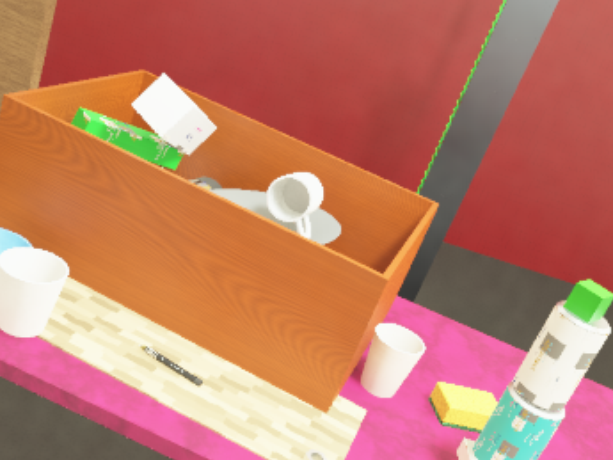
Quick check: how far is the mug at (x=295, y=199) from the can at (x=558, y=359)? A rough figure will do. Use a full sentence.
Between the mug at (x=295, y=199) and the can at (x=558, y=359), the distance is 492 millimeters.
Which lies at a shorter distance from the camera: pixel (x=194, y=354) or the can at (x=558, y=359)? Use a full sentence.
For pixel (x=194, y=354) versus the can at (x=558, y=359), closer to the camera is the can at (x=558, y=359).
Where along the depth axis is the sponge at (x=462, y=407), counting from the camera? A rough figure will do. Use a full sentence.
The picture puts the sponge at (x=462, y=407) at a depth of 1157 millimeters.
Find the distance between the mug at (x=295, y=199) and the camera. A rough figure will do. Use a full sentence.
The mug at (x=295, y=199) appears at a camera distance of 1250 millimeters.
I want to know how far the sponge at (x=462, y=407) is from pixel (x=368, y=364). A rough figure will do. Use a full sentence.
A string stretched from the sponge at (x=462, y=407) to pixel (x=368, y=364) would measure 149 millimeters.
